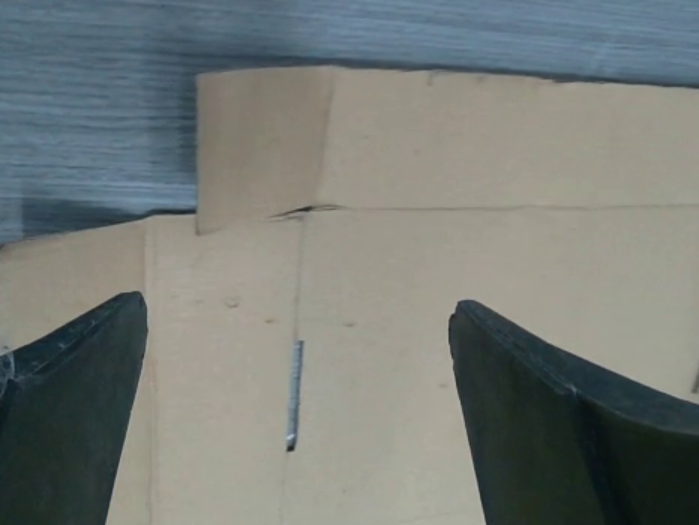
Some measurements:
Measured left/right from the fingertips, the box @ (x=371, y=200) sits 1.2 inches right.
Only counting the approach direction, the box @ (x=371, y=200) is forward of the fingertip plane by 3.5 inches.
